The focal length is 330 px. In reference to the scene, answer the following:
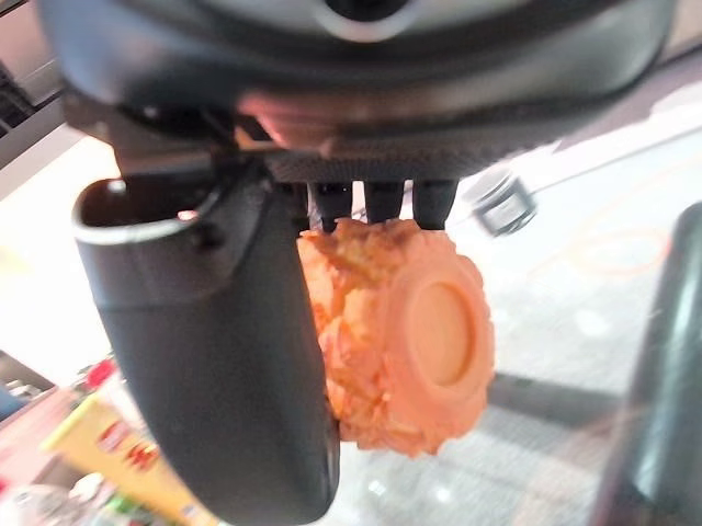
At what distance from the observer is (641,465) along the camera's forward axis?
0.125 meters

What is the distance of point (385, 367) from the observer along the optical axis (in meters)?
0.093

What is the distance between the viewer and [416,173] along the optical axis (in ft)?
0.257

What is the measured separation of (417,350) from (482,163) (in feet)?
0.177

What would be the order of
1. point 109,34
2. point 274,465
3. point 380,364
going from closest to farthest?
1. point 109,34
2. point 274,465
3. point 380,364

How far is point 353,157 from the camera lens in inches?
2.45

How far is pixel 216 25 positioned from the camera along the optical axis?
0.127ft

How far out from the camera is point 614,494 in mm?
125

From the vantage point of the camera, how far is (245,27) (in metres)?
0.038

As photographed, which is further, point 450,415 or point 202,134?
point 450,415

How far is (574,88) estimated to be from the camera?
0.155ft

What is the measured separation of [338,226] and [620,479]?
146 mm

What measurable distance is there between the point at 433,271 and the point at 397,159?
45 millimetres

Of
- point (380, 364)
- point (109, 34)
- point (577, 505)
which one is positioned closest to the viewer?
point (109, 34)

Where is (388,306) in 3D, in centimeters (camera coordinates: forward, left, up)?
(9.4, -1.1, -0.9)

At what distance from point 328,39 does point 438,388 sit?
3.60 inches

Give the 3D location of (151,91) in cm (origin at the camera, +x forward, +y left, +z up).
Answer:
(4.5, 2.7, 2.5)

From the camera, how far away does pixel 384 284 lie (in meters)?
0.095

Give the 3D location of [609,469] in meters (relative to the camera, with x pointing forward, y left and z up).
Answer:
(0.132, -0.104, -0.078)

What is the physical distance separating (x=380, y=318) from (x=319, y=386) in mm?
28

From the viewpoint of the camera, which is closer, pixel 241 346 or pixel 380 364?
pixel 241 346

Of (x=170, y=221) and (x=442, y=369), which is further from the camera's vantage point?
(x=442, y=369)
